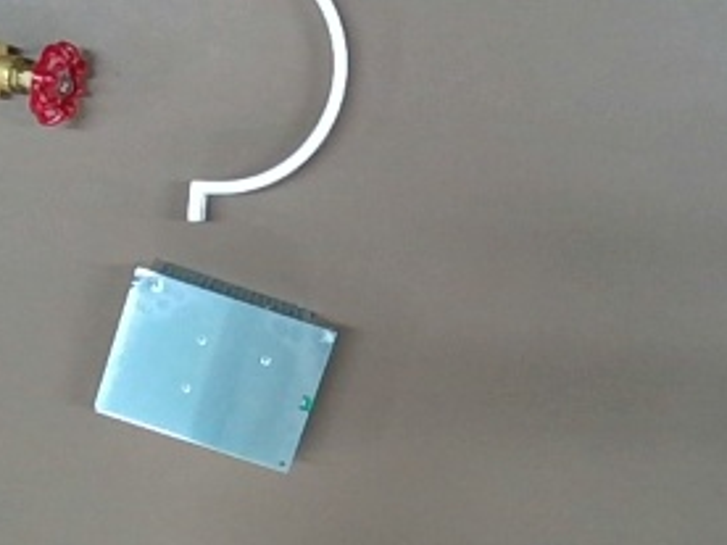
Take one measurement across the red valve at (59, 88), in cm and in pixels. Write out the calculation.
Real size ≈ 4.7 cm
Edges: (59, 43), (59, 122)
Size in the image = 122 - 43 = 79 px
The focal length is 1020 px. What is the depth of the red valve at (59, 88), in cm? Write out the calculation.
Distance = focal length × real size / size in the image = 1020 × 4.7 / 79 = 60.7 cm
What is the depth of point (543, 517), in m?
0.68
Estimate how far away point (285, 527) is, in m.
0.69
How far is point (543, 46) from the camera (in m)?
0.64
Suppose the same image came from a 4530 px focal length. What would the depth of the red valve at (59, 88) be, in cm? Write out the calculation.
Distance = focal length × real size / size in the image = 4530 × 4.7 / 79 = 269.5 cm
